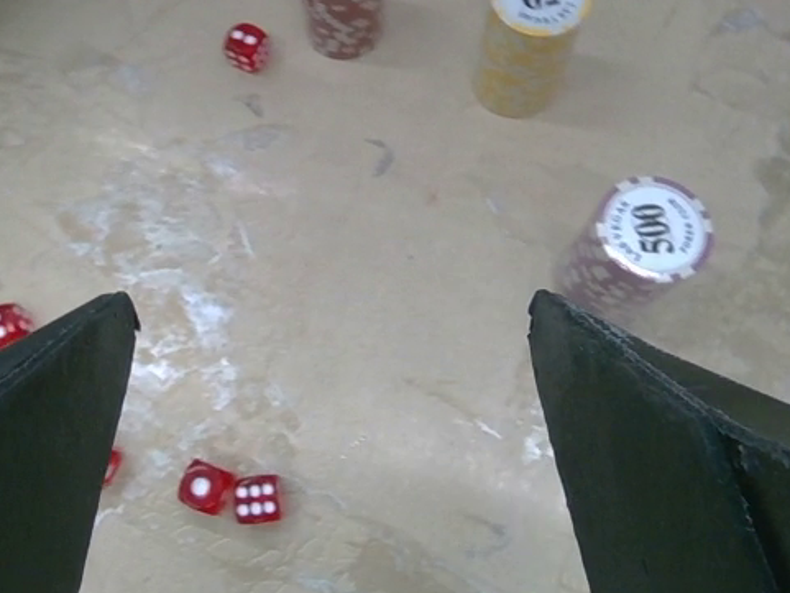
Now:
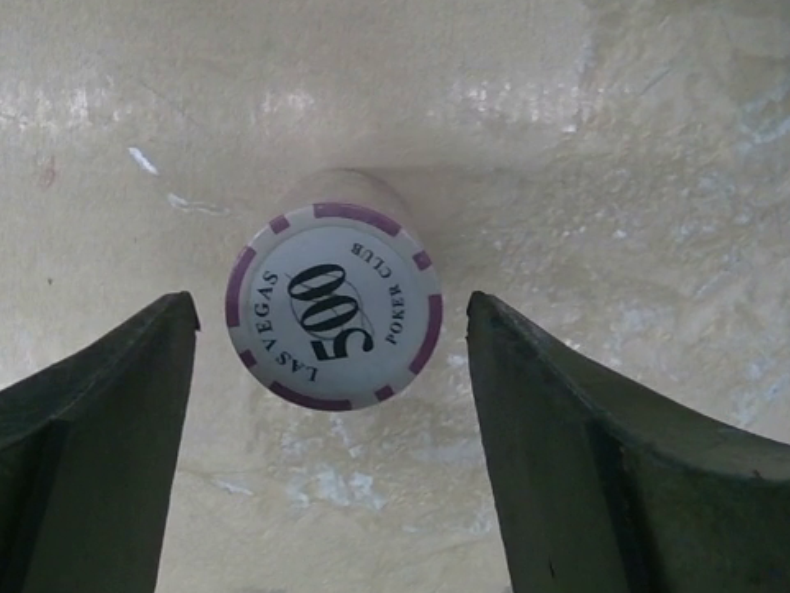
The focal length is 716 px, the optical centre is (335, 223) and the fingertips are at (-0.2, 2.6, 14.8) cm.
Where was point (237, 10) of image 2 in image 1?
[565, 144]
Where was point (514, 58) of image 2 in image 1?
[721, 206]
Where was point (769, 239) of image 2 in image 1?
out of view
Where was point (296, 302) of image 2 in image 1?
[635, 219]
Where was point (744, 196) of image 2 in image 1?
out of view
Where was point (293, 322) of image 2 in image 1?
[631, 228]
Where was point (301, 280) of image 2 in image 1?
[640, 209]
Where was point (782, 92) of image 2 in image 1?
out of view
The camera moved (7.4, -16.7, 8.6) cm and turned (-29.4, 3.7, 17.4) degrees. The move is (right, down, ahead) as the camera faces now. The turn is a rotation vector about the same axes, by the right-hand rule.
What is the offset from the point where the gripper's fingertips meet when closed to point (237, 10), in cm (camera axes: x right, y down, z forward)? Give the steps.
In image 1: (565, 144)
Lens distortion: small
Without the rotation = (565, 144) rotated by (29.4, -3.7, -17.4) degrees = (459, -361)
Shift in y = -361 - 10 = -371 px
Pixels from centre = -361 - 223 = -584 px
Depth = (focal length * move down - pixels from centre * move ahead) / shift = (716 * (-16.7) - (-584) * 8.6) / (-371) = (-11957.2 - (-5022.4)) / (-371) = -6934.8 / (-371) = 18.7 cm
Right of the camera = (x - centre x) * depth / focal length = (237 - 335) * 18.7 / 716 = -2.6 cm
Down from the camera = (y - centre y) * depth / focal length = (10 - 223) * 18.7 / 716 = -5.6 cm
From the fingertips = (right, down, depth) - fingertips = (-2.6, -5.6, 18.7) - (-0.2, 2.6, 14.8) = (-2.4, -8.2, 3.9) cm
Between the fingers? no
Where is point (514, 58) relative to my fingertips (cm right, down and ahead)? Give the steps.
In image 1: (721, 206)
Lens distortion: small
Without the rotation = (721, 206) rotated by (29.4, -3.7, -17.4) degrees = (647, -329)
Shift in y = -329 - 58 = -387 px
Pixels from centre = -329 - 223 = -552 px
Depth = (focal length * move down - pixels from centre * move ahead) / shift = (716 * (-16.7) - (-552) * 8.6) / (-387) = (-11957.2 - (-4747.2)) / (-387) = -7210 / (-387) = 18.6 cm
Right of the camera = (x - centre x) * depth / focal length = (514 - 335) * 18.6 / 716 = 4.7 cm
Down from the camera = (y - centre y) * depth / focal length = (58 - 223) * 18.6 / 716 = -4.3 cm
From the fingertips = (right, down, depth) - fingertips = (4.7, -4.3, 18.6) - (-0.2, 2.6, 14.8) = (4.9, -6.9, 3.8) cm
Between the fingers? no
